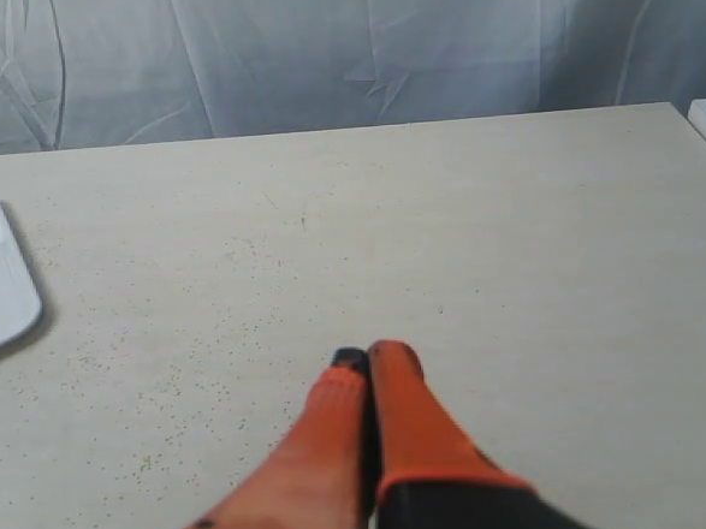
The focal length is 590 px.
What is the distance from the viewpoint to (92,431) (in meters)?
0.447

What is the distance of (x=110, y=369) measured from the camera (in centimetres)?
48.8

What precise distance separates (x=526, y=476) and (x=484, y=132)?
0.430 m

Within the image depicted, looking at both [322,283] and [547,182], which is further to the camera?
[547,182]

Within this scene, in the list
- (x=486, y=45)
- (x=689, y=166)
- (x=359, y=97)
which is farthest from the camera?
(x=359, y=97)

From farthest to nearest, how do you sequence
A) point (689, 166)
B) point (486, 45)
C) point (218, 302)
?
1. point (486, 45)
2. point (689, 166)
3. point (218, 302)

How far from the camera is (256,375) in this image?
470 mm

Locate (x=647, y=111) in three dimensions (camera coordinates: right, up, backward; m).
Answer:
(0.355, 0.185, -0.705)

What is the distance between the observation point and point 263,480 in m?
0.075

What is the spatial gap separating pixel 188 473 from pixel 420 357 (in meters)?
0.186

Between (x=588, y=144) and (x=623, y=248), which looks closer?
(x=623, y=248)

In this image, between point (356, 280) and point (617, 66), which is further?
point (617, 66)

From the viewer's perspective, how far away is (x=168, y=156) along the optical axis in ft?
2.366

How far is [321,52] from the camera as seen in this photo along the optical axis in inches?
31.00

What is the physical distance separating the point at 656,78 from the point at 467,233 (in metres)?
0.442

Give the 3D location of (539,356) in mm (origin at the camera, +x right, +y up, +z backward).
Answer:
(143, -70, -459)

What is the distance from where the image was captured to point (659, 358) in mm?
448

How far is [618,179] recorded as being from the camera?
611 millimetres

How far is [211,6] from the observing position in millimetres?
753

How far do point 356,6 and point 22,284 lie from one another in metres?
0.501

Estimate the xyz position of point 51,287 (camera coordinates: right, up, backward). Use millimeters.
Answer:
(-281, -21, -565)

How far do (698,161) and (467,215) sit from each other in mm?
260

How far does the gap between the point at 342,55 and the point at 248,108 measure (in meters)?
0.159
